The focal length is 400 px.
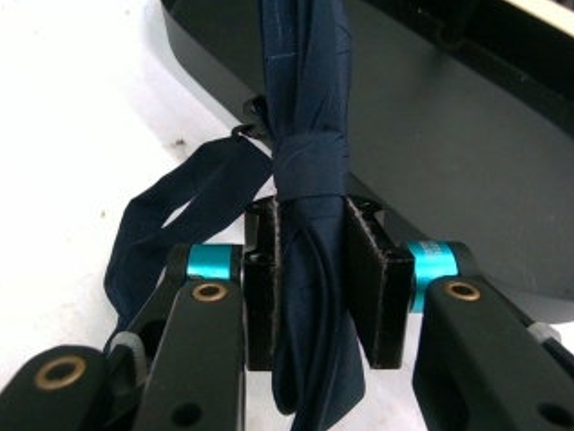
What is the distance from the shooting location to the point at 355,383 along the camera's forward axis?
0.330 feet

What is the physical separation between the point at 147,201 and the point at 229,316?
0.12 metres

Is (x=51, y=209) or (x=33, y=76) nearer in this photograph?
(x=51, y=209)

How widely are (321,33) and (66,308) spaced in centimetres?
13.4

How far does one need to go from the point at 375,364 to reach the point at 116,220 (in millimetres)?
130

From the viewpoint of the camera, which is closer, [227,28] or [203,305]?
[203,305]

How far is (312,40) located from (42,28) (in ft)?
0.72

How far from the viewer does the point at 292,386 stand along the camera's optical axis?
0.10m

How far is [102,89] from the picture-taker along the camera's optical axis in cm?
20.8

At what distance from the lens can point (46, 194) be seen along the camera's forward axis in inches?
6.77

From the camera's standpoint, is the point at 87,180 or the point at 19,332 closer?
the point at 19,332

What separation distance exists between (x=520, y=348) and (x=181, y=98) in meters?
0.19

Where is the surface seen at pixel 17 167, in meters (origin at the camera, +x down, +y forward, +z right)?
(-0.023, 0.178, -0.127)

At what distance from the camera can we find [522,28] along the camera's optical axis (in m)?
0.22

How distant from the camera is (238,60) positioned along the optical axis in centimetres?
22.7

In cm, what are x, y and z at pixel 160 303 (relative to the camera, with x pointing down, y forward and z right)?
(1.6, 7.0, -2.3)

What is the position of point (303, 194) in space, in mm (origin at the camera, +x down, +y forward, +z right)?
(-5, 96, 4)

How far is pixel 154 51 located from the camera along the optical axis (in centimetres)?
22.7

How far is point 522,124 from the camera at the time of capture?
0.714ft

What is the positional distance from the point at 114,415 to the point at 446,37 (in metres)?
0.27

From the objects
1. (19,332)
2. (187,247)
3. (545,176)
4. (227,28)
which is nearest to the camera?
(187,247)

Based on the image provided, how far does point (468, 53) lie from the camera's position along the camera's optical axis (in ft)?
0.79

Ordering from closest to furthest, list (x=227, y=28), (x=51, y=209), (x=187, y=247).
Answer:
(x=187, y=247)
(x=51, y=209)
(x=227, y=28)
